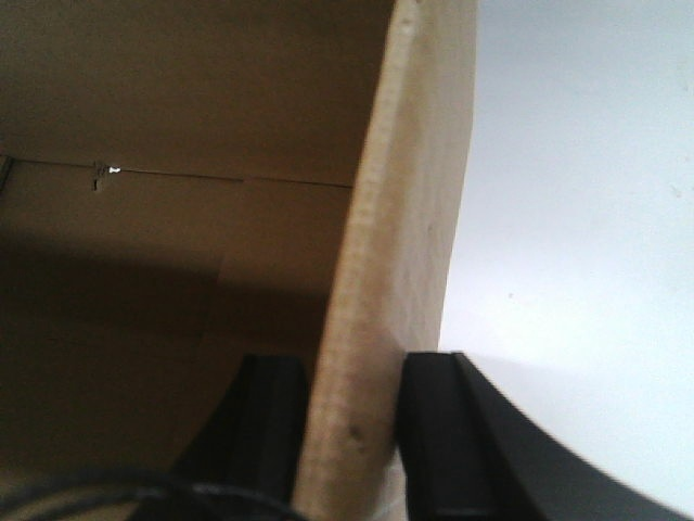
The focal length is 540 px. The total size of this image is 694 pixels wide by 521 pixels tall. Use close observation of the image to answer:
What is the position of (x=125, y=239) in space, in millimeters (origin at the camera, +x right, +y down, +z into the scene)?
(-159, -3, 391)

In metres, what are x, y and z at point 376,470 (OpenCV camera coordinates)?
(0.005, 0.039, 0.093)

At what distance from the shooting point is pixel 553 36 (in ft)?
1.544

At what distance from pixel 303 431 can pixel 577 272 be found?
354 mm

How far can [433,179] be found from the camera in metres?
0.139

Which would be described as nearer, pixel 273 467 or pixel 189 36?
pixel 273 467

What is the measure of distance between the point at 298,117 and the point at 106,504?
0.236m

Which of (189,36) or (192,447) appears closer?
(192,447)

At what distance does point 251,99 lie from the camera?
290 mm

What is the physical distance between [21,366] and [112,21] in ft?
0.798

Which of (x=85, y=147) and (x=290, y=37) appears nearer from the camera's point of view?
(x=290, y=37)

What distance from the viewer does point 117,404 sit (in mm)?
340

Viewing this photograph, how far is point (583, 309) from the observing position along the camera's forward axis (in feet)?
1.264

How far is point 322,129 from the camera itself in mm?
307

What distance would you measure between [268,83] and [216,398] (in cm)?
19.4

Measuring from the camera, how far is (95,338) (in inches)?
14.30

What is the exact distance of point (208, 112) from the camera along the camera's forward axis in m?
0.312

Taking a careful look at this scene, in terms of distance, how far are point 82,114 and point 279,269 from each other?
0.159 m

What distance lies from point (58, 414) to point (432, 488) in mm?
341

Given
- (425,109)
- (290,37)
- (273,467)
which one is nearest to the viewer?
(273,467)

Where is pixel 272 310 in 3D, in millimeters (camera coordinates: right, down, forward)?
(-47, 44, 350)

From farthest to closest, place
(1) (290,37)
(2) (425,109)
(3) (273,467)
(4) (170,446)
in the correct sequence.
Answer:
(4) (170,446), (1) (290,37), (2) (425,109), (3) (273,467)

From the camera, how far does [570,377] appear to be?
36.9cm
